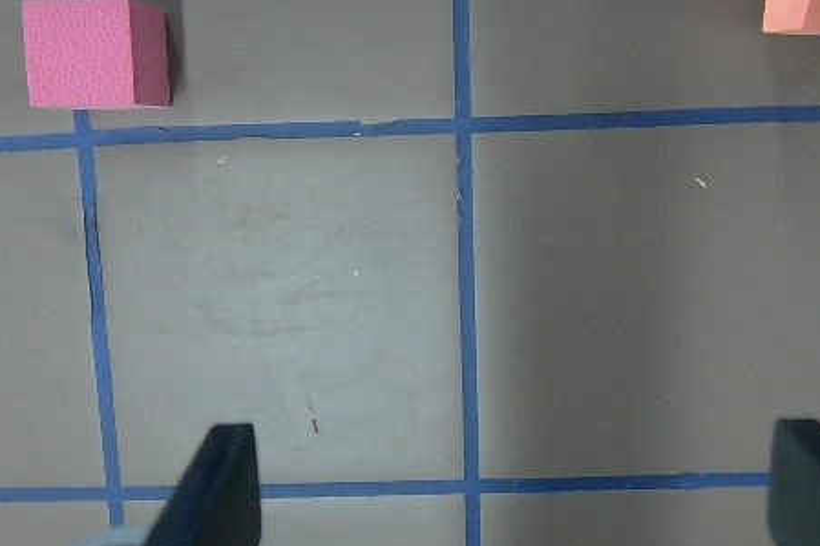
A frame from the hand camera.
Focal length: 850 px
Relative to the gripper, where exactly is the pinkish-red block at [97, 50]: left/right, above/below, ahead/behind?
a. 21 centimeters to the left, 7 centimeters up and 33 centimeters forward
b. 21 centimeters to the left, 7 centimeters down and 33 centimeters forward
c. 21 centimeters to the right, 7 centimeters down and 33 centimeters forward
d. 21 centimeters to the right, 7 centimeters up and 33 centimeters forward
a.
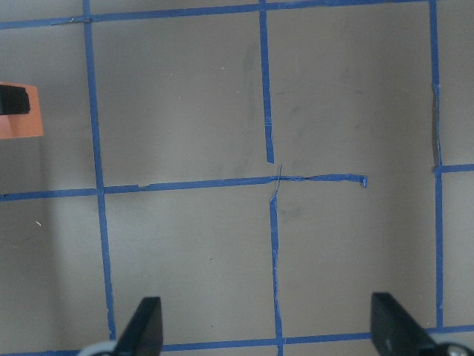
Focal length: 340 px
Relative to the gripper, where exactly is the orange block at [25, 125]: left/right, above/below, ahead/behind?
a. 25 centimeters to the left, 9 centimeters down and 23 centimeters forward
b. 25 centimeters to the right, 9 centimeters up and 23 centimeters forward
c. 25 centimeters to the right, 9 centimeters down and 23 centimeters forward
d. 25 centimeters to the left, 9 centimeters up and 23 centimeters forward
d.
